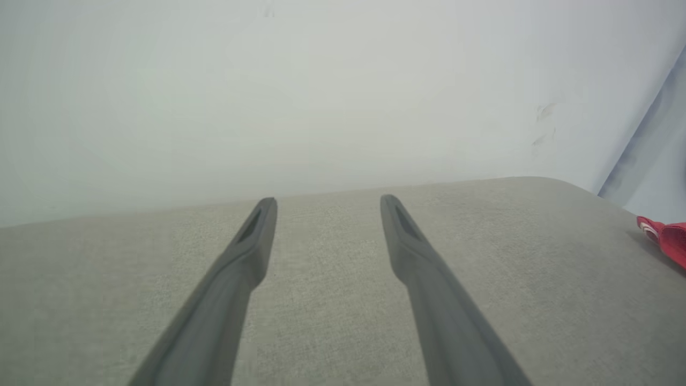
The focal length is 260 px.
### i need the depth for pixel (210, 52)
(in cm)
42.5 centimetres

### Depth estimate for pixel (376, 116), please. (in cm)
56.3 centimetres

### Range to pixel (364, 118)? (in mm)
557 millimetres

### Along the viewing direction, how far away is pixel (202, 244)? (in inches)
11.7 inches

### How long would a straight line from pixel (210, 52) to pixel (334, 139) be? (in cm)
26.8 centimetres

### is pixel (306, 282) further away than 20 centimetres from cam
yes

